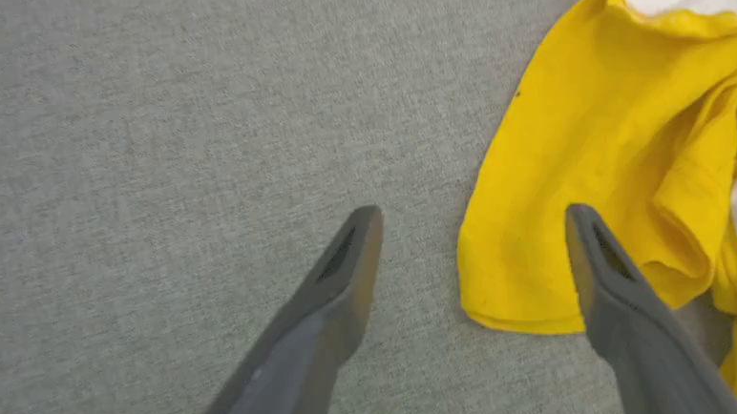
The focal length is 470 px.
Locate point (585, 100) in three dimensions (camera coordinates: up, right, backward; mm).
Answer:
(38, 76, -153)

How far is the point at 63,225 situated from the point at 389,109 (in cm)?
10.8

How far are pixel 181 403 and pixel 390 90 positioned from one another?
117mm

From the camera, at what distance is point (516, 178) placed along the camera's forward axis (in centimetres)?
15.2

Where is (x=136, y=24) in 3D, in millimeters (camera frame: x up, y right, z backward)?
(65, -81, -175)

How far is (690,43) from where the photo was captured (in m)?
0.13

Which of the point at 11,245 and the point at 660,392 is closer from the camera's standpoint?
the point at 660,392

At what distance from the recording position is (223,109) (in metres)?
0.17

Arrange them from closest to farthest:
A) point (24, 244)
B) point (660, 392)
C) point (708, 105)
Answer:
point (660, 392), point (708, 105), point (24, 244)

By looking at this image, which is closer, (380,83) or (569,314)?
(569,314)

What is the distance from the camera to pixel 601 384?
14.1 centimetres

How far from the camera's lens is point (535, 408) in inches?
5.55

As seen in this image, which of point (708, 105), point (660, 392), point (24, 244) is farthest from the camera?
point (24, 244)

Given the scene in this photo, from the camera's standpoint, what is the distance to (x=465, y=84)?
0.16 m

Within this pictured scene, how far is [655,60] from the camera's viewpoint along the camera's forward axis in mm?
138

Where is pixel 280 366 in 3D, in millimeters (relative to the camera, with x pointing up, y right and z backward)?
(-23, -12, -71)

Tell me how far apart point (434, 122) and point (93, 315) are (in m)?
0.12

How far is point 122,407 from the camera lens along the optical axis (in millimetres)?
148

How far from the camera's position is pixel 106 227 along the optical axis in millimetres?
158

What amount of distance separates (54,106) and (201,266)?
74 millimetres

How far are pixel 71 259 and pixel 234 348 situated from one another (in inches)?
2.23
